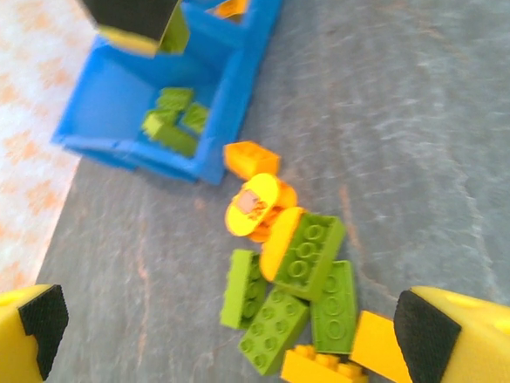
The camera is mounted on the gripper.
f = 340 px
**Question:** By how much, and which way, is the green brick located at x=334, y=312 off to the side of the gripper? [centimetres] Digits only. Count right as positive.
**Answer:** 7.7

**Question:** By how much, and which way, is the orange lego located at x=305, y=365 off to the side of the gripper? [centimetres] Digits only. Count right as positive.
**Answer:** 5.1

**Question:** Looking at the wrist camera feed, what's the up/down separation between the orange lego located at x=305, y=365 and the gripper's pointing line? [centimetres] Digits only. Positive means up.
**Answer:** -14.6

**Question:** Please estimate how far the orange lego located at x=305, y=365 lies ahead of the gripper tips along its pointing axis. [centimetres] Digits only.
**Answer:** 8.3

